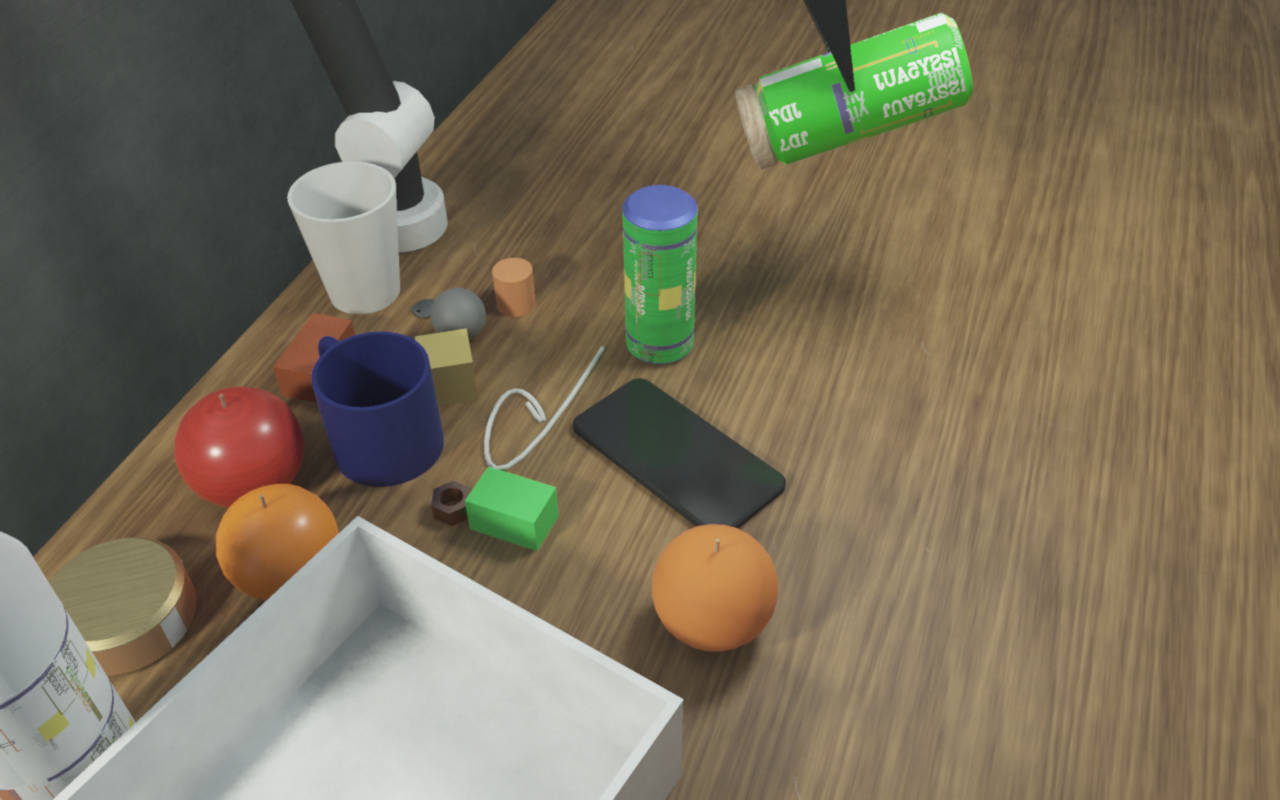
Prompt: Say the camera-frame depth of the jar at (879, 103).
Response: 764 mm

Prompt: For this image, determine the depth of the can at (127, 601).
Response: 682 mm

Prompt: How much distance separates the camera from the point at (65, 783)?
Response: 556 mm

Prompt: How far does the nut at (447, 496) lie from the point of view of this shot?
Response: 777 mm

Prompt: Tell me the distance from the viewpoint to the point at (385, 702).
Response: 666 mm

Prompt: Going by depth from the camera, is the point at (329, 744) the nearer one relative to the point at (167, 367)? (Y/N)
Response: Y

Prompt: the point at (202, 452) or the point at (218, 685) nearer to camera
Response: the point at (218, 685)

